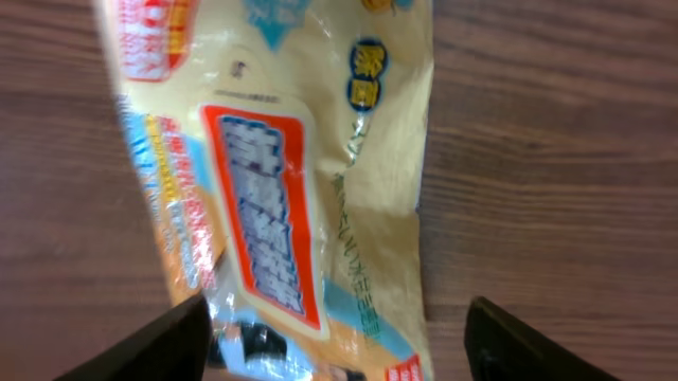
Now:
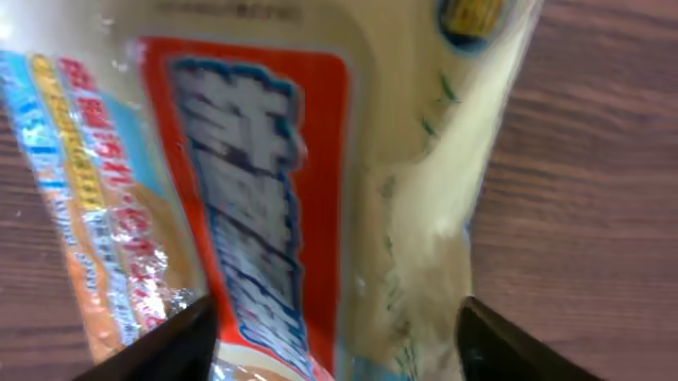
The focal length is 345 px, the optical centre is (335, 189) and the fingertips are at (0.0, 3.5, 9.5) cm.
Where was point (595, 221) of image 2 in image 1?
[510, 216]
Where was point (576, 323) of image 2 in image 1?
[507, 293]
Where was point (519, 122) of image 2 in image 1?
[445, 147]
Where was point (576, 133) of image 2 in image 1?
[486, 155]
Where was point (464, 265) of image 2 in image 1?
[414, 235]
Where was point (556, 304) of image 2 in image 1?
[490, 278]
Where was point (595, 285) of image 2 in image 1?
[519, 264]
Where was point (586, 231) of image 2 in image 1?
[504, 223]
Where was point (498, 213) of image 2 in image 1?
[436, 209]
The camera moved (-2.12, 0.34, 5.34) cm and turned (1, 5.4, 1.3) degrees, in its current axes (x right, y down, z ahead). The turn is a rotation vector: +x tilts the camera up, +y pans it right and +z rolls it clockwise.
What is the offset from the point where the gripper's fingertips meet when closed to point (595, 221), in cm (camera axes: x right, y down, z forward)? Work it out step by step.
Same point in image 1: (510, 216)
Lens distortion: small
With the camera's turn undone = (510, 216) rotated by (-1, -5.4, -1.3) degrees = (472, 217)
Shift in x = 472 - 595 = -123 px
Pixels from centre = 472 - 335 = 137 px
Depth = (focal length × move right - pixels from centre × move ahead) / shift = (345 × (-2.12) - 137 × 5.34) / (-123) = (-731.4 - 731.58) / (-123) = -1462.98 / (-123) = 11.9 cm
Right of the camera = (x - centre x) × depth / focal length = (595 - 335) × 11.9 / 345 = 9.0 cm
Down from the camera = (y - centre y) × depth / focal length = (221 - 189) × 11.9 / 345 = 1.1 cm
Offset = (right, down, depth) - fingertips = (9.0, 1.1, 11.9) - (0.0, 3.5, 9.5) = (9.0, -2.4, 2.4) cm
If I closed now, would that point be between the fingertips? no
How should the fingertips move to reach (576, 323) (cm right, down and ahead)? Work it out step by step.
Same point in image 1: (507, 293)
Lens distortion: small
With the camera's turn undone = (507, 293) rotated by (-1, -5.4, -1.3) degrees = (471, 292)
Shift in x = 471 - 576 = -105 px
Pixels from centre = 471 - 335 = 136 px
Depth = (focal length × move right - pixels from centre × move ahead) / shift = (345 × (-2.12) - 136 × 5.34) / (-105) = (-731.4 - 726.24) / (-105) = -1457.64 / (-105) = 13.9 cm
Right of the camera = (x - centre x) × depth / focal length = (576 - 335) × 13.9 / 345 = 9.7 cm
Down from the camera = (y - centre y) × depth / focal length = (323 - 189) × 13.9 / 345 = 5.4 cm
Offset = (right, down, depth) - fingertips = (9.7, 5.4, 13.9) - (0.0, 3.5, 9.5) = (9.7, 1.9, 4.4) cm
If I closed now, would that point be between the fingertips? no
